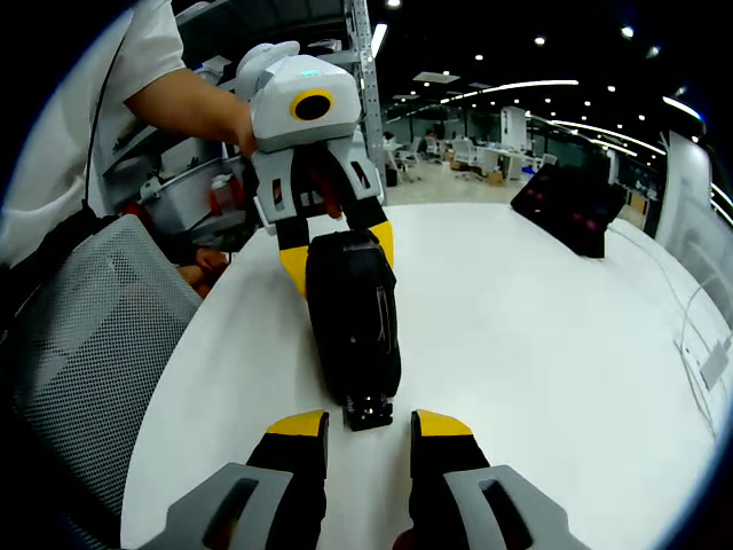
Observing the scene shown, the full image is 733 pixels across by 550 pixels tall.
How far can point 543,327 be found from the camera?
0.170m

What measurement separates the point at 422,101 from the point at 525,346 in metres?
6.083

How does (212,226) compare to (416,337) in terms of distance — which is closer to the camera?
(416,337)

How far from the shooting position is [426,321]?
7.55 inches

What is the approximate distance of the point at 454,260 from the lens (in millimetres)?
260

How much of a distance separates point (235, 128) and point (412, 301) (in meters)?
0.251

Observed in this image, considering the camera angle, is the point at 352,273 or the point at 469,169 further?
the point at 469,169

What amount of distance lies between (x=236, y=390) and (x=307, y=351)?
0.065m

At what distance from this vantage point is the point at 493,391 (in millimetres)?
134

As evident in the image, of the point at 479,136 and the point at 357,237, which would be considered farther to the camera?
the point at 479,136

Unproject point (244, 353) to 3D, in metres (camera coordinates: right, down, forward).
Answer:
(-0.107, 0.053, 0.182)

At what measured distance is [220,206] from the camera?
959mm

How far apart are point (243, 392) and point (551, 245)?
16.11 inches

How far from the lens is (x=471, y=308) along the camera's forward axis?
0.197 m

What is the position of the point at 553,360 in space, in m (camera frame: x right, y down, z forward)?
(0.142, 0.053, 0.143)

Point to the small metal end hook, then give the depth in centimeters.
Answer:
(368,411), 12.2 centimeters

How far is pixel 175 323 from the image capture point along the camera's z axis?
219 millimetres

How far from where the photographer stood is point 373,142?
71.9 centimetres
